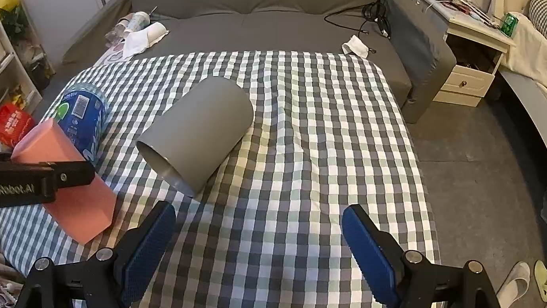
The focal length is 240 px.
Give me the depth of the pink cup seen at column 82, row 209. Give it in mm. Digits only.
164

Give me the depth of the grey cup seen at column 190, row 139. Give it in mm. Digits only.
185

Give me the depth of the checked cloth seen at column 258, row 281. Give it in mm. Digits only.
169

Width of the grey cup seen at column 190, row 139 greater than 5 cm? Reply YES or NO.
YES.

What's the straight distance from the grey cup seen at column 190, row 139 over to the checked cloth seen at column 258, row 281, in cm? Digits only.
12.4

